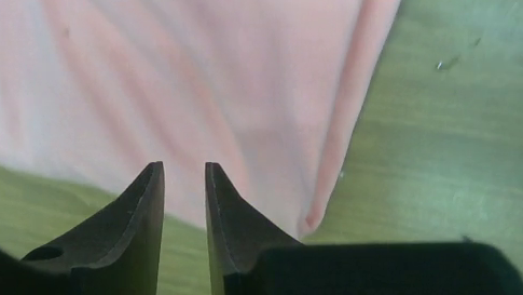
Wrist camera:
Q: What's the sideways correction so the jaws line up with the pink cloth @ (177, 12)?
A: Left 5 mm
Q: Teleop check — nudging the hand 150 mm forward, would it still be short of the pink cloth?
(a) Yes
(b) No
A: (b) No
